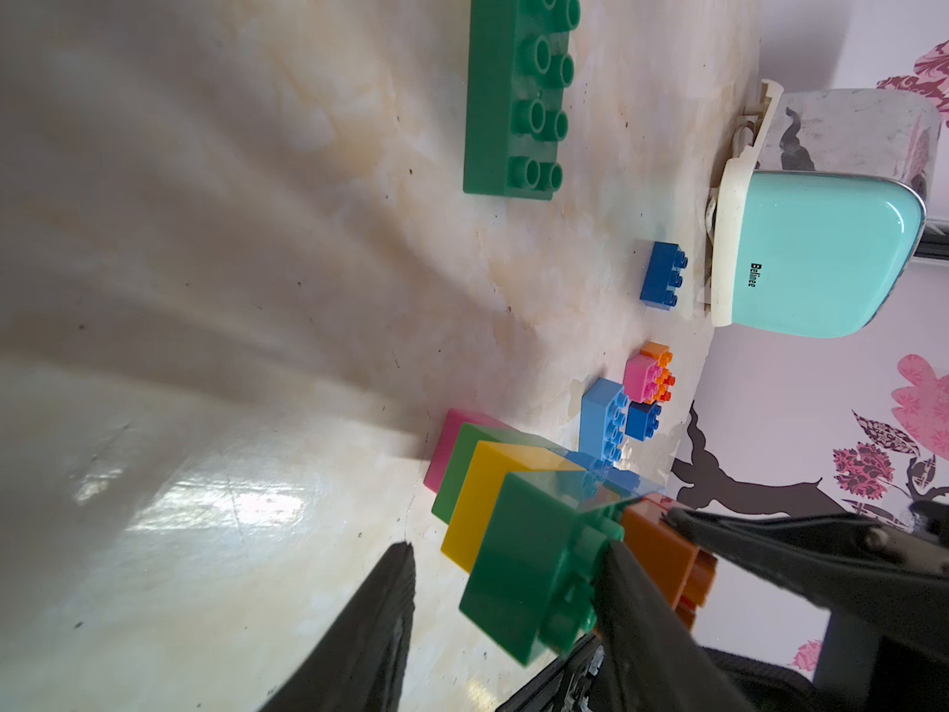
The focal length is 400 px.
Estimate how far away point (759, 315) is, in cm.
54.8
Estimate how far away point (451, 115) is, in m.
0.127
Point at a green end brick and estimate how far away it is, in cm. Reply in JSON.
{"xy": [523, 67], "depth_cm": 12.2}
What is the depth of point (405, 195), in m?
0.120
